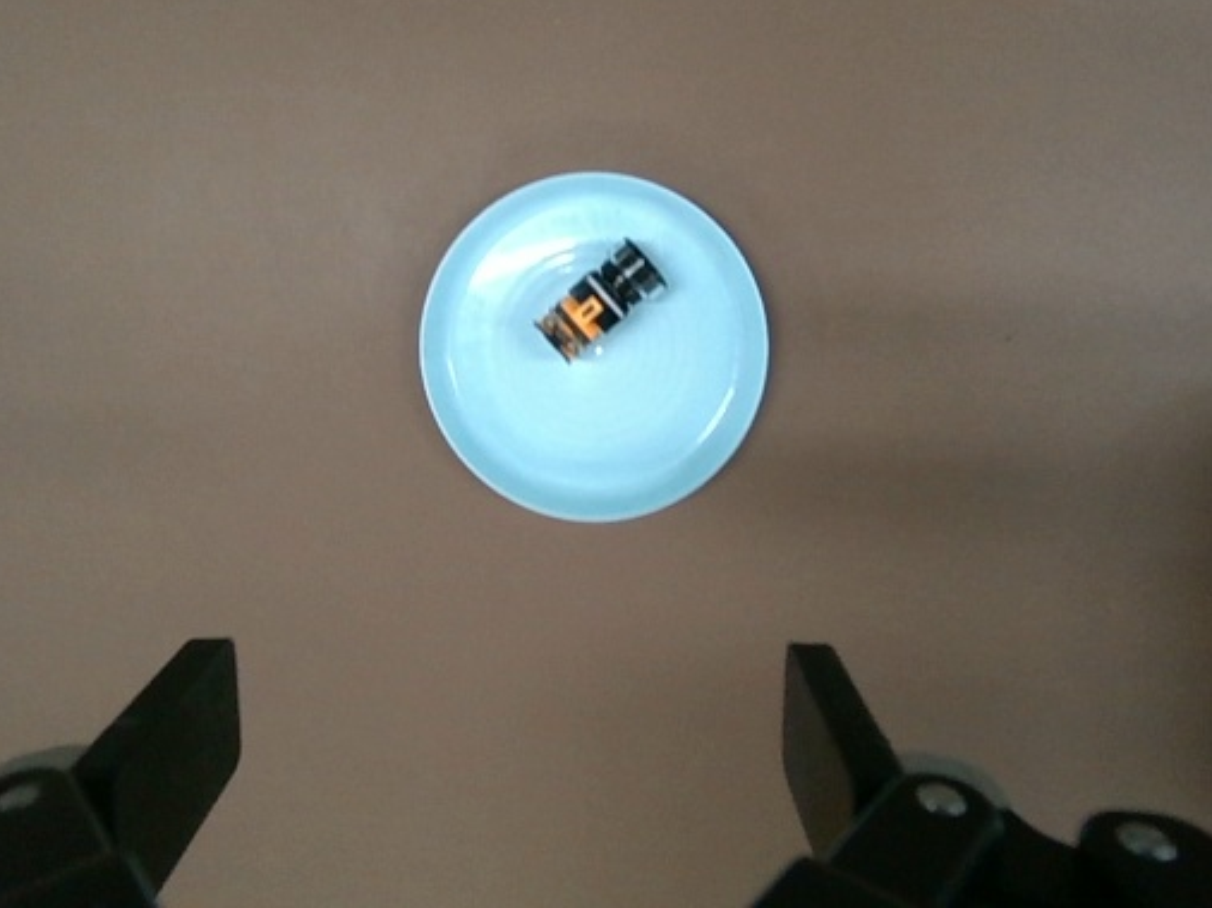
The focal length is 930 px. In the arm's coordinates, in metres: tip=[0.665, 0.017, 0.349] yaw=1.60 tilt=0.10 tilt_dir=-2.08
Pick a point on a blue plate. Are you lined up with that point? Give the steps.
Blue plate: pixel (614, 434)
Where the gripper would land: (609, 432)
Offset right in the picture: about 0.003 m
Offset up in the picture: about -0.001 m
Picture right, in the arm's axes = (cos(yaw), sin(yaw)) = (cos(1.60), sin(1.60)) = (-0.029, 1.000)
Picture up, in the arm's axes = (-sin(yaw), cos(yaw)) = (-1.000, -0.029)
Move = offset right * picture right + offset up * picture up = 0.003 * (-0.029, 1.000) + (-0.001) * (-1.000, -0.029) = (0.001, 0.003) m
Target = tip + move = (0.665, 0.017) + (0.001, 0.003) = (0.666, 0.020) m
Length of the move = sqrt(0.001^2 + 0.003^2) = 0.003 m
Lined up (within 0.02 m)? 0.003 < 0.02, so yes
